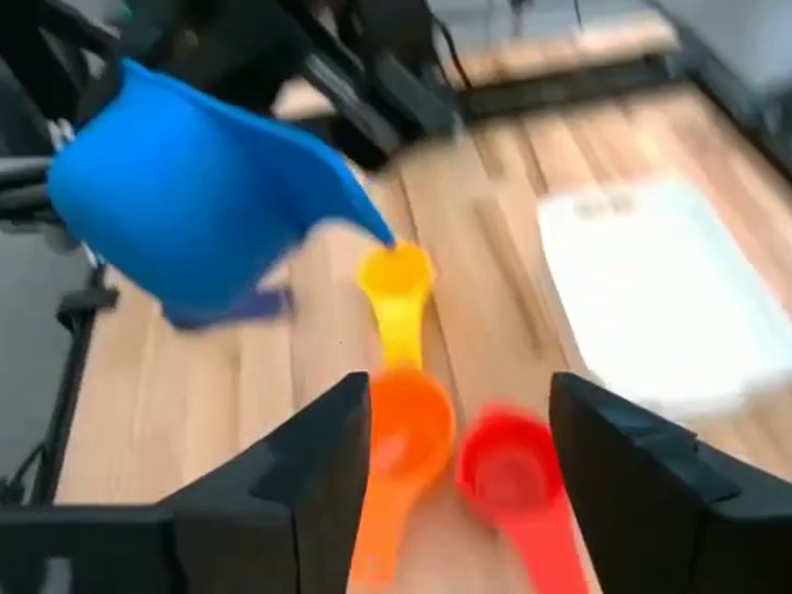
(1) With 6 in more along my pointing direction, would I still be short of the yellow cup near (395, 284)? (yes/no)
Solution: yes
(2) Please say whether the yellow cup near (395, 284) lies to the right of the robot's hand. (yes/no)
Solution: no
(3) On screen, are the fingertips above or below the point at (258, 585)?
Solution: above
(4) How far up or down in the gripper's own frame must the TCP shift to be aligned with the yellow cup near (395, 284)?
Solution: 4.1 in down
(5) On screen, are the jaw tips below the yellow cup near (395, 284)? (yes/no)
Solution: yes
